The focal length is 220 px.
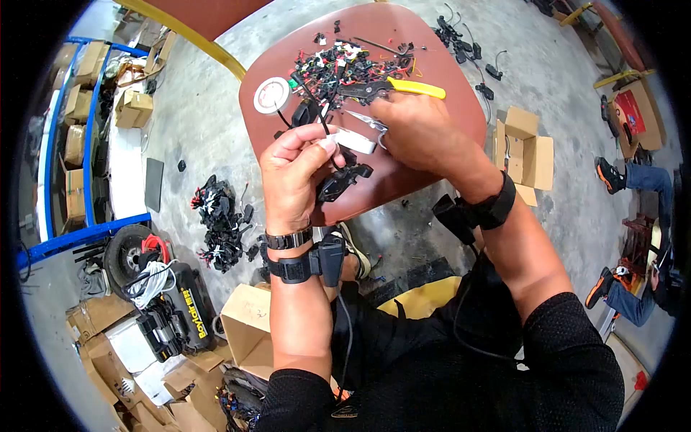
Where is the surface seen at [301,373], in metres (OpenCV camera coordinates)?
(-0.069, 0.216, 0.251)

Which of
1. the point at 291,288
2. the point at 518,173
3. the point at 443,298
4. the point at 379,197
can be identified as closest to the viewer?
the point at 291,288

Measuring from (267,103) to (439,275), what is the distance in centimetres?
65.1

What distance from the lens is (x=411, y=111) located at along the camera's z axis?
212mm

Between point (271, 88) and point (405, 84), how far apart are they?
0.22 meters

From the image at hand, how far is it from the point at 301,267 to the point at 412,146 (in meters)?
0.20

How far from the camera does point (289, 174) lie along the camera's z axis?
0.21 metres

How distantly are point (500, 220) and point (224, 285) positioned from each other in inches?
48.01

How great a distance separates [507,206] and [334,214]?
24.9cm

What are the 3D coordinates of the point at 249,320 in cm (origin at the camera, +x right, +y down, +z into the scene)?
(-34.5, 34.1, 63.8)

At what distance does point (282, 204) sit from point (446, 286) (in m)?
0.48

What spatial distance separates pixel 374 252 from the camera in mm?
815

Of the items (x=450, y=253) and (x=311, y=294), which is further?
(x=450, y=253)

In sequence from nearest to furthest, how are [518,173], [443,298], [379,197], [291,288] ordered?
[291,288]
[379,197]
[443,298]
[518,173]

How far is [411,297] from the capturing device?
558mm

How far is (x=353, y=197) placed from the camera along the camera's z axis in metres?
0.33

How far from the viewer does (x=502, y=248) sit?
0.22m

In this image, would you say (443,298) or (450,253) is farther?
(450,253)

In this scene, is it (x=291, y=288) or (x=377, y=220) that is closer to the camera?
(x=291, y=288)

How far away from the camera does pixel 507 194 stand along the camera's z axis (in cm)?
19.6

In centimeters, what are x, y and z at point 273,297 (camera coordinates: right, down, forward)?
(-10.9, 11.0, 28.4)

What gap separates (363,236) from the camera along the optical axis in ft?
2.67

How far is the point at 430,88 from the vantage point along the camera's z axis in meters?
0.28
